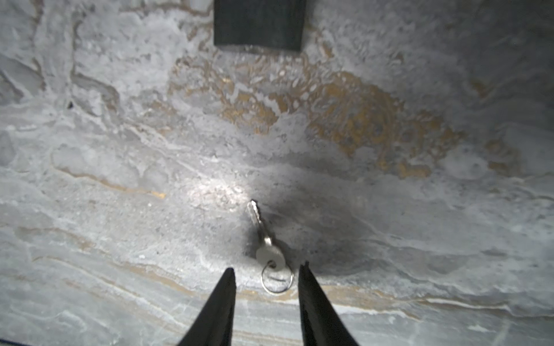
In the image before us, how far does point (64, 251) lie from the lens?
0.129m

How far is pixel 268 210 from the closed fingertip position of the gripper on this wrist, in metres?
0.031

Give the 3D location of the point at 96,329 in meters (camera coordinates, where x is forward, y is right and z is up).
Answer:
(0.150, -0.132, -0.117)

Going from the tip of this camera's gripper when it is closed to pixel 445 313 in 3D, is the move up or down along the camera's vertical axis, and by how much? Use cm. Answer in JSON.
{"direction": "down", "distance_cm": 2.0}

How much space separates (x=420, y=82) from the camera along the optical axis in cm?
7.3

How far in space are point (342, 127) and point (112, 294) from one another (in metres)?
0.179

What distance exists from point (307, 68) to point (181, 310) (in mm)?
155

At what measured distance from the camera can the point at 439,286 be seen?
0.316ft

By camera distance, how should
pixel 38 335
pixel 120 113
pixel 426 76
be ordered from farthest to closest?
pixel 38 335
pixel 120 113
pixel 426 76

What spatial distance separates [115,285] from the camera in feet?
0.433

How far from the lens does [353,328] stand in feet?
0.369

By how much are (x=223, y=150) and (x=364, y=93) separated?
0.212ft

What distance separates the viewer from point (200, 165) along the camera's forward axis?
0.316 ft

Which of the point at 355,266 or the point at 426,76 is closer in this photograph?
the point at 426,76

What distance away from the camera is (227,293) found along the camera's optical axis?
76mm

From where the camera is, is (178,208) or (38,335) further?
(38,335)

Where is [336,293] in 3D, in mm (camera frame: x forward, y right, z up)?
(107, 38, -65)

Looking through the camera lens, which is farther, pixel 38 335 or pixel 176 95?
pixel 38 335

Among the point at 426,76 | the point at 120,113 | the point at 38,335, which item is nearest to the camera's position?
the point at 426,76

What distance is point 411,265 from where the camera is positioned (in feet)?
0.312

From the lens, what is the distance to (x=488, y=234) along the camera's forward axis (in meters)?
0.085

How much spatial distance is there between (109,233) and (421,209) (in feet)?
0.557

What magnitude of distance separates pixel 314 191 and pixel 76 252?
6.25 inches

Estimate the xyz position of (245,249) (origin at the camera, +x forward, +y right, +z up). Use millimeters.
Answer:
(107, -12, -42)

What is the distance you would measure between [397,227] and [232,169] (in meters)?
0.082

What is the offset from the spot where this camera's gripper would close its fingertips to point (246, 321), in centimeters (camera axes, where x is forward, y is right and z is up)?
(2.9, -1.2, -4.1)

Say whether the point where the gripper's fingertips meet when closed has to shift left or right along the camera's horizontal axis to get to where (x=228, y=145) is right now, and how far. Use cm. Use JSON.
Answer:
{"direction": "left", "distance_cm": 1.7}
